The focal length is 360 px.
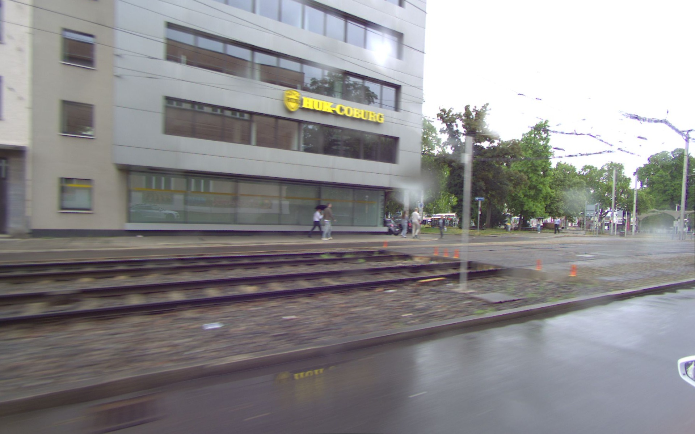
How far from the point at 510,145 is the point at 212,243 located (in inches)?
1237

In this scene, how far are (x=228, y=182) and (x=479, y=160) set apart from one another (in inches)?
1074

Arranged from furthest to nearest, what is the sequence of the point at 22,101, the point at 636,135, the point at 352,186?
the point at 352,186 > the point at 636,135 > the point at 22,101

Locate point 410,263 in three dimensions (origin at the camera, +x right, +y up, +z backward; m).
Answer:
(1.73, -1.20, -10.22)

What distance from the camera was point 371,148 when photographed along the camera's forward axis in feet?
86.6

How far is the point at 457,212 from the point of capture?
130ft

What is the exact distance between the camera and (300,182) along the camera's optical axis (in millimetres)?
21976

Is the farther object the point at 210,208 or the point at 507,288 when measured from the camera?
the point at 210,208

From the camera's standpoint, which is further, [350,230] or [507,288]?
[350,230]

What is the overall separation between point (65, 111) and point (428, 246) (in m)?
17.7

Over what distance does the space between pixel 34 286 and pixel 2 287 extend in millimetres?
498

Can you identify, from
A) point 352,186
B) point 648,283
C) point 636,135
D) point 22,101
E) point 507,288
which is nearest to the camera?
point 507,288

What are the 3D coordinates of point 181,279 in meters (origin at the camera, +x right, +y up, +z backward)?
(-3.25, -1.10, -6.86)

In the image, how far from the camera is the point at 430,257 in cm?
1270

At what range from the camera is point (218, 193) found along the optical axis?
19.5 meters

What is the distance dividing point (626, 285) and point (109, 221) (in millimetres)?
19671

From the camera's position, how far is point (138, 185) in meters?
17.4

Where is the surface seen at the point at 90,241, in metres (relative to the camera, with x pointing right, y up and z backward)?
(-10.32, -0.82, -14.17)

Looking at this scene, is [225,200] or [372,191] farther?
[372,191]

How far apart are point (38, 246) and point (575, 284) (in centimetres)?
1662

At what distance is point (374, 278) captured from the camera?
28.2 feet

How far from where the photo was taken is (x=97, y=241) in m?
14.4

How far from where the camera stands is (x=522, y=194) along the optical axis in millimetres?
44774
